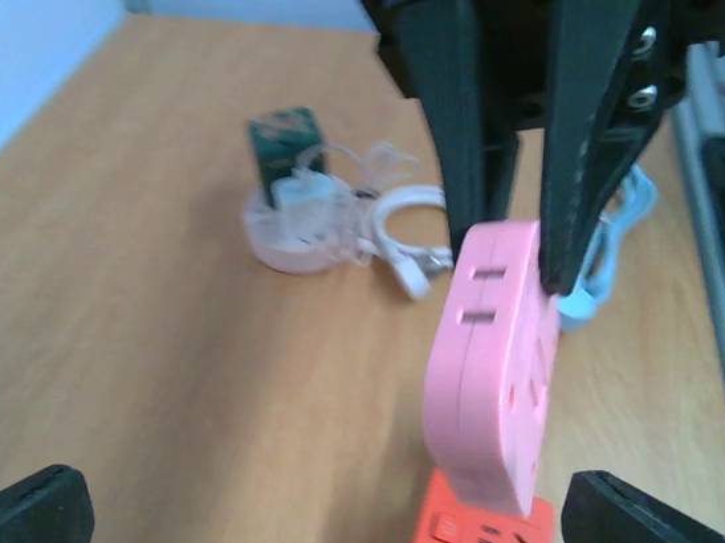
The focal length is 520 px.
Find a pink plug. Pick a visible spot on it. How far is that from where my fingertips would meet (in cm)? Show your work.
Where the fingertips would meet: at (327, 497), depth ≈ 9.5 cm
Pink plug: at (489, 371), depth ≈ 10.0 cm
Ahead = object depth - fingertip depth = 10.0 - 9.5 = 0.5 cm
Right of the fingertips ≈ 3.1 cm
Down from the fingertips ≈ -2.3 cm
Total distance = √(ahead² + right² + down²) = √(0.5² + 3.1² + (-2.3)²) = 3.9 cm
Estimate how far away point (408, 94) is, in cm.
18.5
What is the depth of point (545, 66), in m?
0.158
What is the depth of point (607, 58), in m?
0.117
